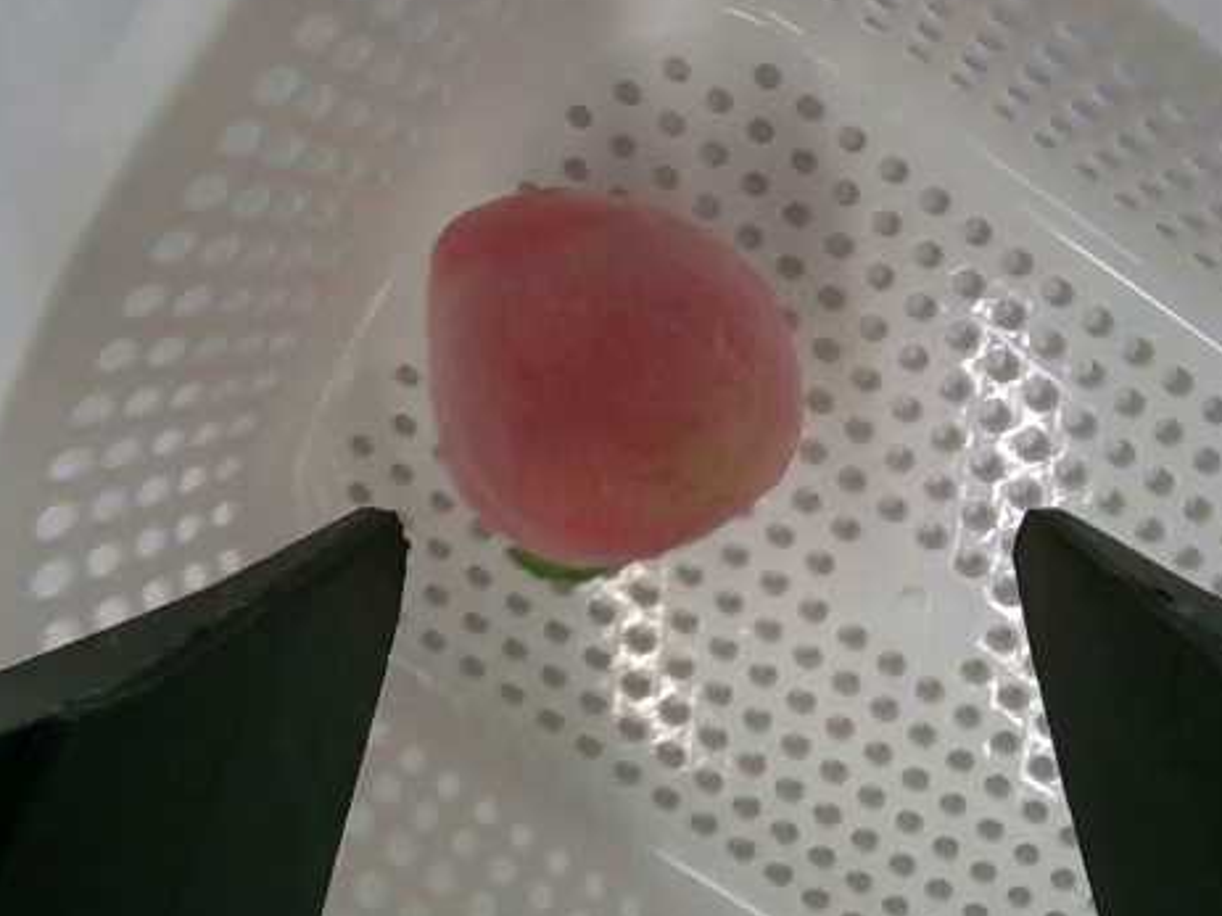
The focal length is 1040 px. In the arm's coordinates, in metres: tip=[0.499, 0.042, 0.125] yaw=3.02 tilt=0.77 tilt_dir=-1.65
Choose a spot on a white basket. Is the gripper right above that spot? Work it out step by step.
White basket: at (742, 774)
Spot straight below the gripper: (720, 470)
Error right in the image ≈ 0.004 m
Error up in the image ≈ -0.090 m
Image right, in the arm's axes = (cos(yaw), sin(yaw)) = (cos(3.02), sin(3.02)) = (-0.993, 0.121)
Image up, in the arm's axes = (-sin(yaw), cos(yaw)) = (-0.121, -0.993)
Move = error right × image right + error up × image up = 0.004 × (-0.993, 0.121) + (-0.090) × (-0.121, -0.993) = (0.007, 0.090) m
Goal = tip + move = (0.499, 0.042) + (0.007, 0.090) = (0.506, 0.132) m
Length of the move = √(0.007² + 0.090²) = 0.090 m
Lined up (within 0.02 m)? 0.090 ≥ 0.02, so no
